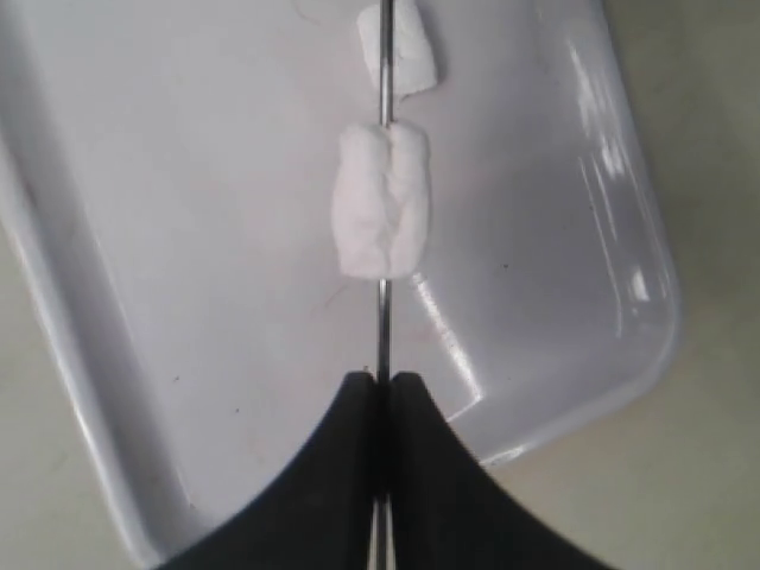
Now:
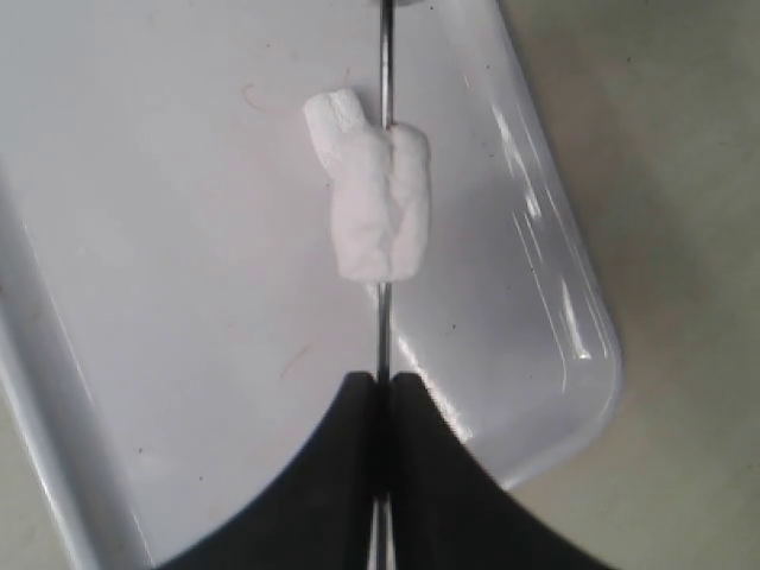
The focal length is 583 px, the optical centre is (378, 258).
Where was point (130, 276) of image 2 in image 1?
[168, 196]
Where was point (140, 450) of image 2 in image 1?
[179, 380]
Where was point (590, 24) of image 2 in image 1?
out of view
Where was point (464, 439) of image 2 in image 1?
[513, 384]
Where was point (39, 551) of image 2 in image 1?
[74, 479]
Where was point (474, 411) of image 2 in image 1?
[524, 356]
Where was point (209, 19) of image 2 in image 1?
out of view
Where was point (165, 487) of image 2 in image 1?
[204, 418]
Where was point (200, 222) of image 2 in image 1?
[241, 142]
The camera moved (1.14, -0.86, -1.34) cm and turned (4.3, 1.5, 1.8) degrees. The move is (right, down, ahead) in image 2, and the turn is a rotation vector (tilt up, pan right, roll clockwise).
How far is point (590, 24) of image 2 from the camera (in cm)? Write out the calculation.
Same point in image 1: out of view, so can't triangulate
Estimated depth ≈ 25.6 cm
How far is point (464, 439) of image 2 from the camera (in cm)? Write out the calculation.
Same point in image 1: (513, 384)
Lens distortion: small
Without the rotation = (513, 384) rotated by (-4.3, -1.5, -1.8) degrees = (504, 426)
Disparity in x = 504 − 464 = 40 px
Pixels from centre = 504 − 378 = 126 px
Depth = (focal length × move right − pixels from centre × move ahead) ÷ disparity = (583 × 1.14 − 126 × (-1.34)) ÷ 40 = (664.62 − (-168.84)) ÷ 40 = 833.46 ÷ 40 = 20.8 cm
